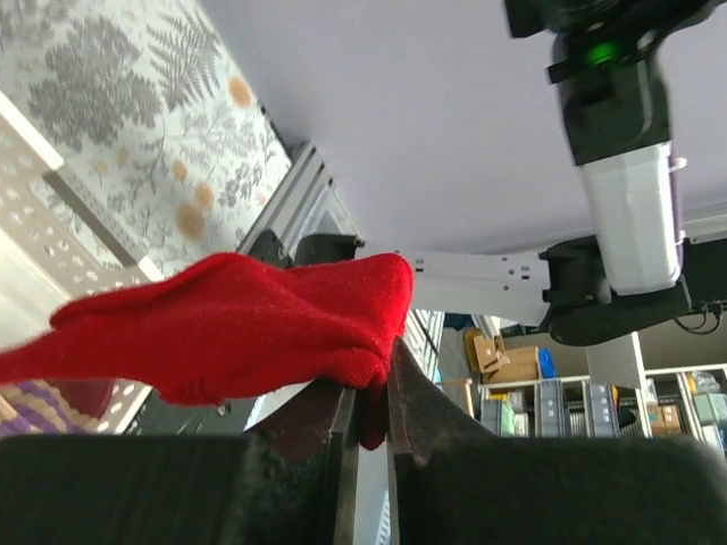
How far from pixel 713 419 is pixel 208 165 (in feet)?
13.375

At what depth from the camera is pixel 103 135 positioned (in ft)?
1.478

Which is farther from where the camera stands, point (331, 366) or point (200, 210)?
point (200, 210)

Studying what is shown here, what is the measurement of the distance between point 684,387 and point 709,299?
351.7 cm

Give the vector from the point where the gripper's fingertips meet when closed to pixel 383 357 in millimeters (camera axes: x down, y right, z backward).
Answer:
(-1, 1, 39)

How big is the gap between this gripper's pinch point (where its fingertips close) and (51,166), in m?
0.272

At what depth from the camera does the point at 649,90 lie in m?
0.266

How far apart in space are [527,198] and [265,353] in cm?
74.2

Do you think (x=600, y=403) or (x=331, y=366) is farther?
(x=600, y=403)

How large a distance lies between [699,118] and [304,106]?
21.53 inches

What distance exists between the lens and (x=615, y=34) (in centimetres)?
25.5

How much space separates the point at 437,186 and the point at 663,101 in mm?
525

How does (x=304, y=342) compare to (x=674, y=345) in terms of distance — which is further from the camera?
(x=674, y=345)

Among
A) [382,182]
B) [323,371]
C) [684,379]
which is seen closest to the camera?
[323,371]

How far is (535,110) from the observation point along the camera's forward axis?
68.1 cm

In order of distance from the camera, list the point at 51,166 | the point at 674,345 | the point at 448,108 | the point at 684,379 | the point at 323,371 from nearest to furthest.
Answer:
the point at 323,371
the point at 51,166
the point at 448,108
the point at 684,379
the point at 674,345

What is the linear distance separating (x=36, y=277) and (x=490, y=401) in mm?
4127

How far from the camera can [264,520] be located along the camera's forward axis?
46 mm

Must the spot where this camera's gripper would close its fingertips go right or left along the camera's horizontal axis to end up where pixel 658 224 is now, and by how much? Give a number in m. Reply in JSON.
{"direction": "right", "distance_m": 0.219}

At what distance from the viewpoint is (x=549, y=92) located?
2.169 feet

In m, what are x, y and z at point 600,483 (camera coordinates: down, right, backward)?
(0.014, 0.015, -0.031)

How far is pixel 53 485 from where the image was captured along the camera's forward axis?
0.105 ft

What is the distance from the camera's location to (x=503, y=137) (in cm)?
71.9

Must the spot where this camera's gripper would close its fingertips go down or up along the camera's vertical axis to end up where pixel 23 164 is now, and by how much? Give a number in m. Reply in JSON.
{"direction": "up", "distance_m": 0.089}

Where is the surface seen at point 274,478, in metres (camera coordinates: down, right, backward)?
(0.018, -0.008, -0.044)

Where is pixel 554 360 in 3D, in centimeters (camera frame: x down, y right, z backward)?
(76.6, 166.8, -417.0)

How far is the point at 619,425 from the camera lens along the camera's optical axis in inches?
145.34
